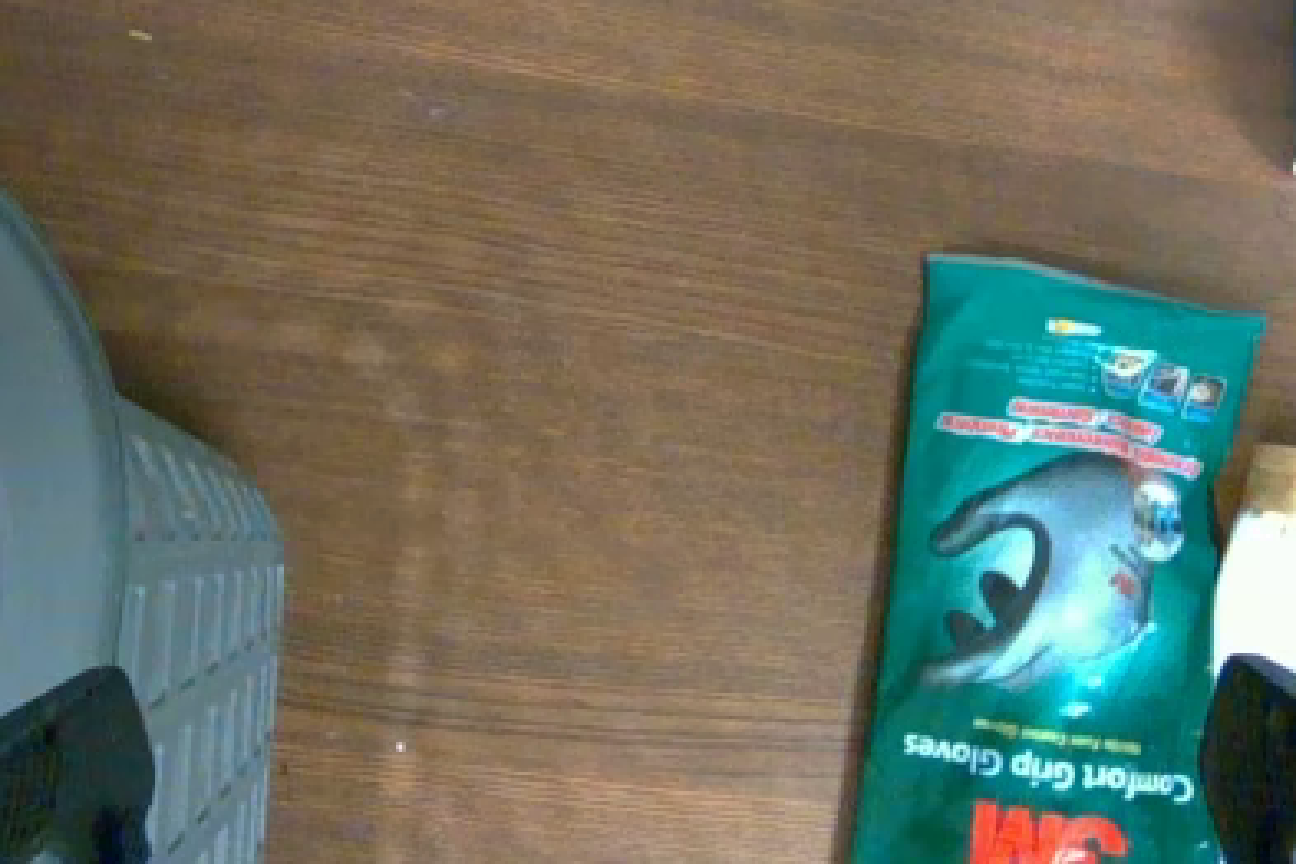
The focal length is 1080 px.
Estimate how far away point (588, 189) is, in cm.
45.4
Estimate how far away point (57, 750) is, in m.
0.081
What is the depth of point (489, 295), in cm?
44.4
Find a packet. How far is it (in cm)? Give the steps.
Position in the image: (1033, 832)
Edge pixels: (890, 595), (1209, 619)
Size in the image = √((1209 - 890)² + (619 - 595)²) = 320 px
Real size ≈ 12.7 cm
Distance = focal length × real size / size in the image = 1080 × 12.7 / 320 = 42.9 cm
